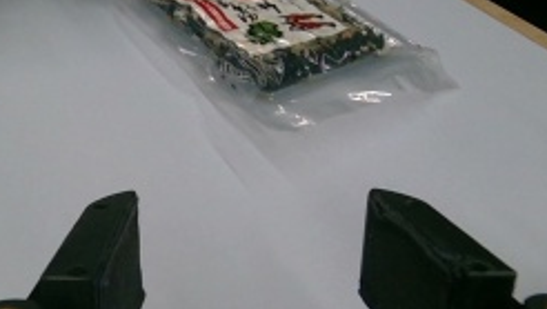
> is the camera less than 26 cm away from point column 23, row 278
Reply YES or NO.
YES
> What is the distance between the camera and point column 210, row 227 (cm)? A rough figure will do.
~25 cm
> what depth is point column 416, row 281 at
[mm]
~83 mm
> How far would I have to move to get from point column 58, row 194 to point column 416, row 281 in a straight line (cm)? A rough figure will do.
~21 cm
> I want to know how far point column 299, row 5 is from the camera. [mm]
~407 mm
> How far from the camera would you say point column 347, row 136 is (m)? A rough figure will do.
~0.32 m
